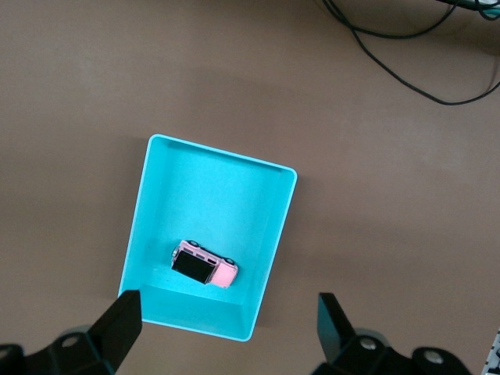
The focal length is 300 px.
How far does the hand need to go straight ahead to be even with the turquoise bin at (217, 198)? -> 42.6 centimeters
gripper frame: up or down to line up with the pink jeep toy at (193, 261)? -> down
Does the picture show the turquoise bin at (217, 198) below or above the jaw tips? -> above
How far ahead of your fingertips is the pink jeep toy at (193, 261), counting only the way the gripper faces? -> 37.7 centimeters
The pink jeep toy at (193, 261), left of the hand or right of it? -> left
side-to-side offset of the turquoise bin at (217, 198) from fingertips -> 5.2 centimeters left
